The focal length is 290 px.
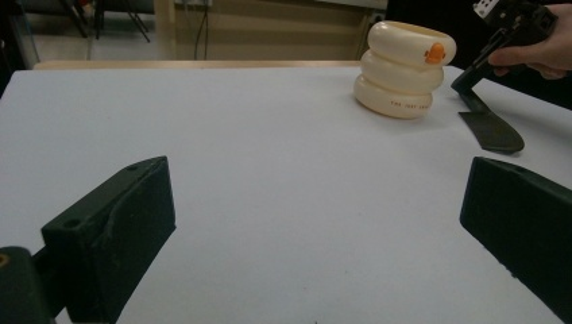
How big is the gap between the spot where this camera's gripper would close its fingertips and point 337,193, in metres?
0.12

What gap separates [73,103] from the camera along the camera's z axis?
11.09 inches

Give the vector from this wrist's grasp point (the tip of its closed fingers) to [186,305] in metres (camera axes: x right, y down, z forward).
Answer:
(-0.057, 0.066, 0.027)

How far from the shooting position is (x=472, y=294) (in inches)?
6.67

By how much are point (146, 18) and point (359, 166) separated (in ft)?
12.29

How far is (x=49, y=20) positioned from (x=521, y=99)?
13.180ft

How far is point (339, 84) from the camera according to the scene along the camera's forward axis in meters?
0.45

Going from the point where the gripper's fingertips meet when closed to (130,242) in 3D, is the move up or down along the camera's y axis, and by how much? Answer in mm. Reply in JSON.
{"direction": "down", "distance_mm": 17}

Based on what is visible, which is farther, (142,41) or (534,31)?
(142,41)

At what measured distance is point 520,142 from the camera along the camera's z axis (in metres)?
0.34

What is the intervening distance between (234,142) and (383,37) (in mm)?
213

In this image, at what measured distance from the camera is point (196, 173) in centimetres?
22.2

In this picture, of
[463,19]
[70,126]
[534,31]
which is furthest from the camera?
[463,19]

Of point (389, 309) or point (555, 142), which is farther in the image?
point (555, 142)

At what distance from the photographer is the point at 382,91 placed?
1.165 feet

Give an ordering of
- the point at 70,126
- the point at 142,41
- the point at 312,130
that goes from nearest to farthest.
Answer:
the point at 70,126 → the point at 312,130 → the point at 142,41

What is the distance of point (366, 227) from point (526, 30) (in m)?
0.38

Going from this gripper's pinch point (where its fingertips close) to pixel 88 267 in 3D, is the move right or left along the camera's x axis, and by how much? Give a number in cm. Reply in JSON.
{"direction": "left", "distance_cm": 4.8}

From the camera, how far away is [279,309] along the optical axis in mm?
144

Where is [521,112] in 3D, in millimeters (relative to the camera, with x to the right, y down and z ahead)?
(382, -80, 471)

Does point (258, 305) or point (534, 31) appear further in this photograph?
point (534, 31)

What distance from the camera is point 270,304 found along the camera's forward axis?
0.14 m

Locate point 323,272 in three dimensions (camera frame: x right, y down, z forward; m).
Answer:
(0.021, 0.063, 0.166)

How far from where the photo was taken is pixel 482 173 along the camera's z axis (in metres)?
0.09

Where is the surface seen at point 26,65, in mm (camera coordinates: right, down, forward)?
(-1015, -377, 1136)

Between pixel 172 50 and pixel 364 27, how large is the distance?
3.873 feet

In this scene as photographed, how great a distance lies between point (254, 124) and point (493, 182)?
0.794ft
